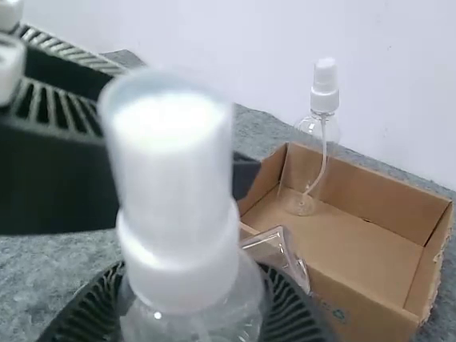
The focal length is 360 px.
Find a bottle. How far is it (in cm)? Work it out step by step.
Position in the image: (318, 132)
Endpoints: (296, 132), (338, 142)
Span in the image = √((338 - 296)² + (142 - 132)²) = 43 px
Physical span ≈ 4.4 cm
Depth = focal length · physical span / span in the image = 360 · 4.4 / 43 = 36.8 cm
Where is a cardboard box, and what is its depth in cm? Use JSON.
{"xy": [372, 242], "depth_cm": 38.8}
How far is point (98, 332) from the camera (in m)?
0.092
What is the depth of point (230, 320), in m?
0.104
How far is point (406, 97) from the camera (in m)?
0.477
